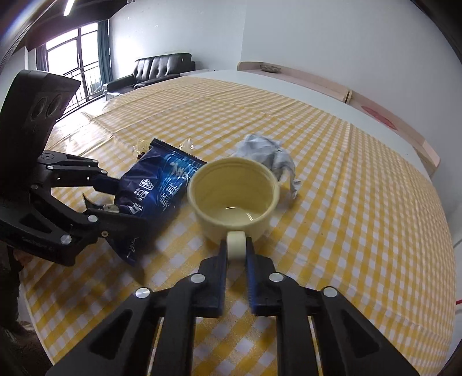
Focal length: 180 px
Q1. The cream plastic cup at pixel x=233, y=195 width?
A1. That'd be about 7.1 cm.

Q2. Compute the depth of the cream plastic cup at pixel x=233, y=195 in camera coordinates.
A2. Its depth is about 17.1 cm.

